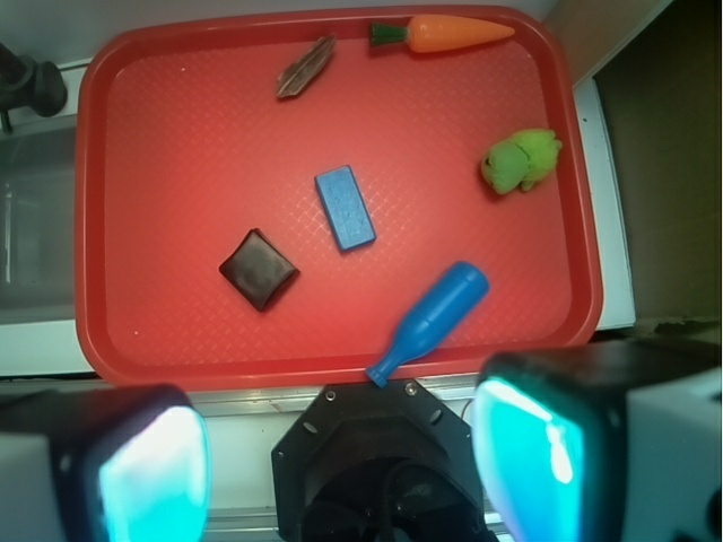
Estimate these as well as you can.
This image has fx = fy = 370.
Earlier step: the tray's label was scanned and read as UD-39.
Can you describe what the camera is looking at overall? The camera looks down on a tray holding several small, separate items, including toys and a block. Dark gripper parts with bright bluish glowing surfaces show along the bottom edge. Pale surfaces and what looks like brown cardboard surround the tray.
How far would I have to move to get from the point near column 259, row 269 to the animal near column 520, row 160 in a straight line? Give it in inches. 9.5 inches.
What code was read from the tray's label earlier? The label was read as UD-39.
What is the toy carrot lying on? The toy carrot is lying on the red tray, along its far edge.
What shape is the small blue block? A rectangular block
